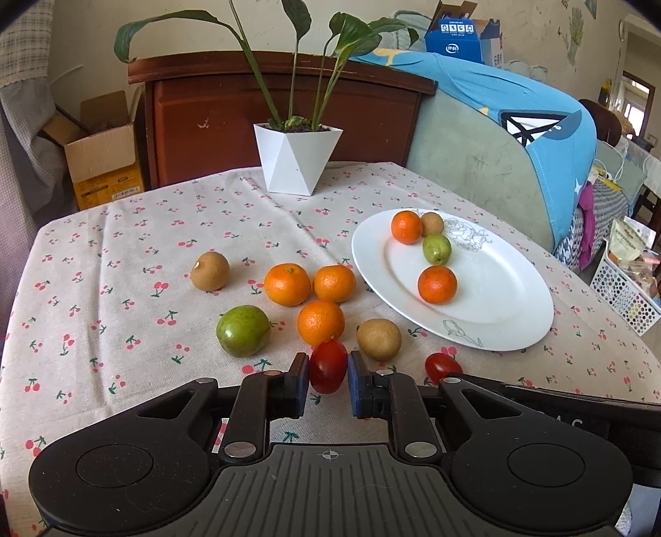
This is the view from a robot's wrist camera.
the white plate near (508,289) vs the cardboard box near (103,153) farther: the cardboard box
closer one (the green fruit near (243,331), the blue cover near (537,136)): the green fruit
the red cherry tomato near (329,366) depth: 14.2 centimetres
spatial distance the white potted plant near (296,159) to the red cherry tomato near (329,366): 27.0 centimetres
